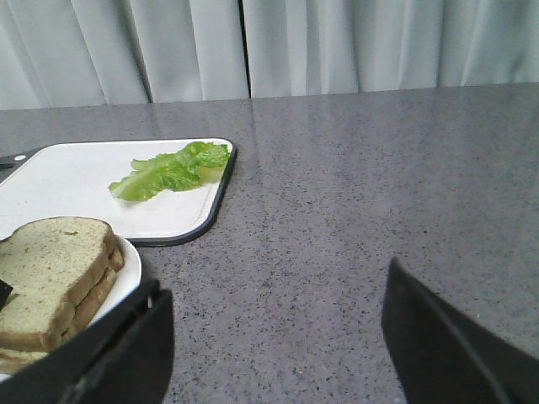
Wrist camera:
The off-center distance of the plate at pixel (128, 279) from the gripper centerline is 13 cm to the left.
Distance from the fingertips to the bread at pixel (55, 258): 30 cm.
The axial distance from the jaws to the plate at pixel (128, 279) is 22 cm.
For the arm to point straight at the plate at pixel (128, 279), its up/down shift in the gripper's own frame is 13 cm down.
